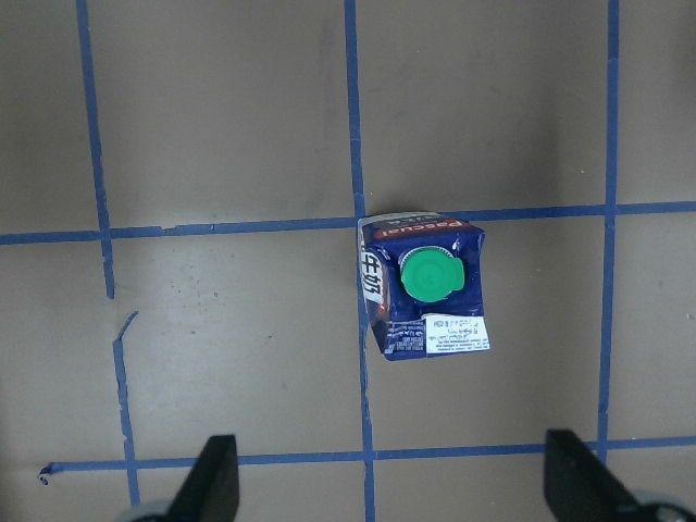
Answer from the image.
The displacement from the fingertips to the green cap at (431, 274) in the end-effector frame is 3.4 centimetres right, 3.5 centimetres up and 13.7 centimetres forward.
